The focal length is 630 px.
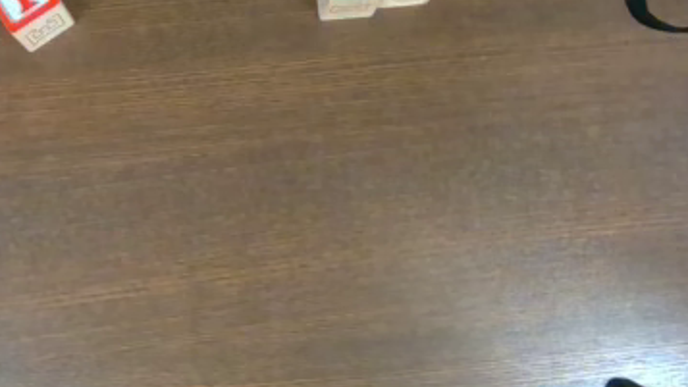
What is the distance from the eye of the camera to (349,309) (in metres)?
0.336

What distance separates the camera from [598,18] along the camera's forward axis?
37.5 centimetres

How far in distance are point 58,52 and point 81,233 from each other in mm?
99

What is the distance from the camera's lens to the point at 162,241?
32.1 cm

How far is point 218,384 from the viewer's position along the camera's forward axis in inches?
12.58

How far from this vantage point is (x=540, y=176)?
361 millimetres

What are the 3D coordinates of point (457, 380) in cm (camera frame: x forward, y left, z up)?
(34.2, -5.9, -9.9)

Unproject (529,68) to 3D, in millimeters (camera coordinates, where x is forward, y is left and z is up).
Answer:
(365, -100, 69)

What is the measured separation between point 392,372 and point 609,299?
4.94 inches

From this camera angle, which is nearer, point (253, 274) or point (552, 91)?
point (253, 274)

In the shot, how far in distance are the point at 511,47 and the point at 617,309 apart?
0.154 m

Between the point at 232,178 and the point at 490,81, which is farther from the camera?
the point at 490,81

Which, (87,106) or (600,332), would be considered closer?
(87,106)

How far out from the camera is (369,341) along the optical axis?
33.6cm

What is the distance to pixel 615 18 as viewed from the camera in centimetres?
37.7

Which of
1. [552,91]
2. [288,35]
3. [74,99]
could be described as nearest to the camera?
[74,99]

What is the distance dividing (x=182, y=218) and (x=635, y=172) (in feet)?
0.816

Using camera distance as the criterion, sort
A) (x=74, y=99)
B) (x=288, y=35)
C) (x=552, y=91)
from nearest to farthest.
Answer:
(x=74, y=99) → (x=288, y=35) → (x=552, y=91)

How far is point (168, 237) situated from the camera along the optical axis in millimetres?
322

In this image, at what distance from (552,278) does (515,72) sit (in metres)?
0.114

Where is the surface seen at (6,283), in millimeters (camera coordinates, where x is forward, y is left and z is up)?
(304, 176, -47)

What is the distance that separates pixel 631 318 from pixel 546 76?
140 millimetres

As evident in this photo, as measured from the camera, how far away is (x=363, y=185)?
0.343m
